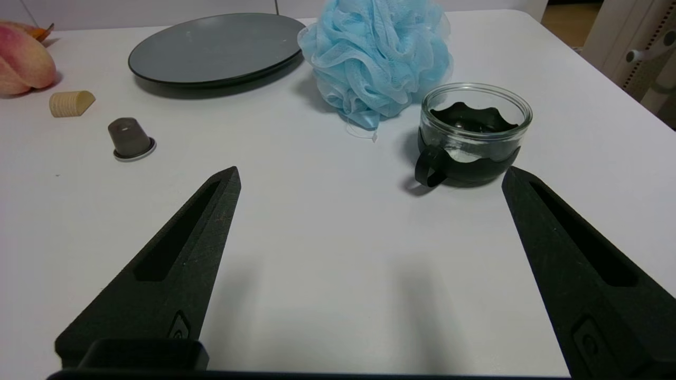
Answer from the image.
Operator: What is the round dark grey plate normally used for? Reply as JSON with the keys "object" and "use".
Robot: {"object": "plate", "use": "serving and eating food"}
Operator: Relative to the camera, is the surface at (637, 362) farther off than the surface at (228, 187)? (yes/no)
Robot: no
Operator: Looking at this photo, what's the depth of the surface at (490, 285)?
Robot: 19.6 centimetres, roughly.
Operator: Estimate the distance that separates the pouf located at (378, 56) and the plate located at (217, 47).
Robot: Just about 29.5 centimetres.
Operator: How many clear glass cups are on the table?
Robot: Just one
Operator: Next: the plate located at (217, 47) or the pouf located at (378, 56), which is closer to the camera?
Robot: Looks like the pouf.
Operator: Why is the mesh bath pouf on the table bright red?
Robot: The bath pouf is actually light blue, not red.
